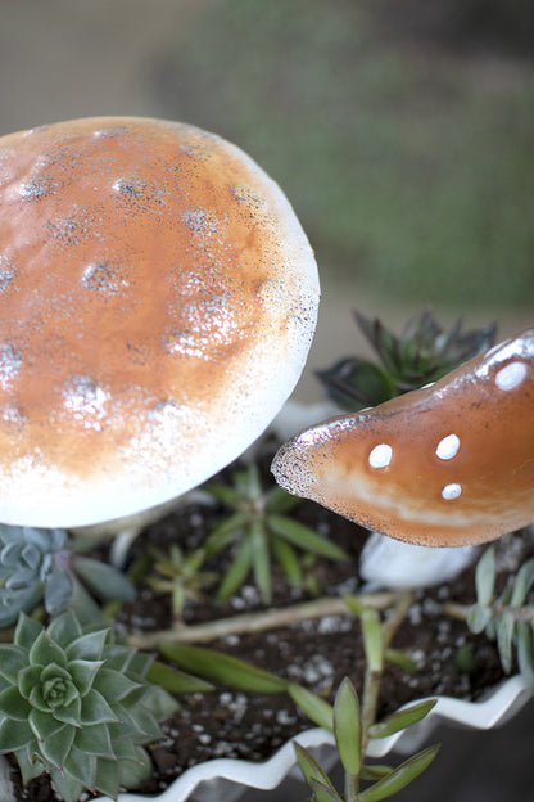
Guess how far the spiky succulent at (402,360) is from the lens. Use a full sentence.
The distance between the camera and the spiky succulent at (402,360) comes out to 544 millimeters.
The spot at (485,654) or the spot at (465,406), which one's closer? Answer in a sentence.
Of the two, the spot at (465,406) and the spot at (485,654), the one nearest the camera is the spot at (465,406).
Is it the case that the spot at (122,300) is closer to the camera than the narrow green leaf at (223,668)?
yes
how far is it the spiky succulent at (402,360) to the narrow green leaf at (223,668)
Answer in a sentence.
As the crow flies, the spiky succulent at (402,360) to the narrow green leaf at (223,668) is 177 millimeters.
